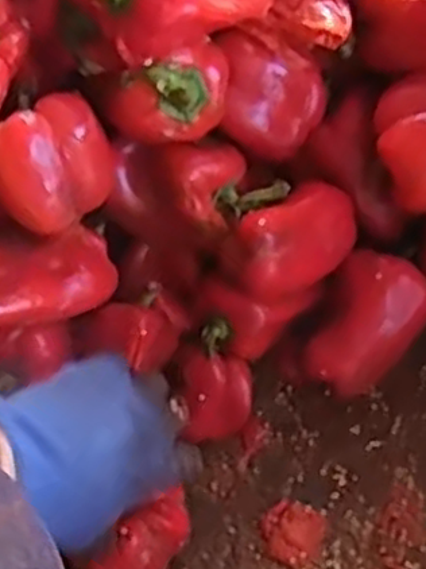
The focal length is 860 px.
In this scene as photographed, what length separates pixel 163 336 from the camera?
620 mm

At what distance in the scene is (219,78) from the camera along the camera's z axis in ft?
1.914

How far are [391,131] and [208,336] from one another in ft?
0.637

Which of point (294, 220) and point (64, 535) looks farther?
point (294, 220)

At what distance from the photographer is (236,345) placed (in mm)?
634

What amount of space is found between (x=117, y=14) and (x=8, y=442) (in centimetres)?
26.1

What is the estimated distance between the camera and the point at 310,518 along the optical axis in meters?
0.641

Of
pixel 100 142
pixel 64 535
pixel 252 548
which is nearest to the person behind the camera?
pixel 64 535

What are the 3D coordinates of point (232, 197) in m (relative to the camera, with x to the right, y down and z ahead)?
(0.014, -0.063, 0.629)

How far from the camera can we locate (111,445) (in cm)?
48.7

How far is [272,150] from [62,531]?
0.320 metres

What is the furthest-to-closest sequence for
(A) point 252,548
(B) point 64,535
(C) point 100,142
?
(A) point 252,548, (C) point 100,142, (B) point 64,535

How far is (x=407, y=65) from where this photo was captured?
62.1 cm

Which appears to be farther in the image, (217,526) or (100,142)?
(217,526)

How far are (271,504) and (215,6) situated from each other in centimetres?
35.9

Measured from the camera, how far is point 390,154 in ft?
1.996

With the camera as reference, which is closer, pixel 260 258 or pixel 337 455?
pixel 260 258

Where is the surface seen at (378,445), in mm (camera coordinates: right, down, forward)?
(128, 125, 657)

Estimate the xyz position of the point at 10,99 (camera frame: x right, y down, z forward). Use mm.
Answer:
(-132, -121, 571)

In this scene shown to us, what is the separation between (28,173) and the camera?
0.562m

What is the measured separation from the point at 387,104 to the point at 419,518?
1.004 ft

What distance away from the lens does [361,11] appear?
61.6 cm

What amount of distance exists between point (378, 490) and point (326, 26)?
0.343 meters
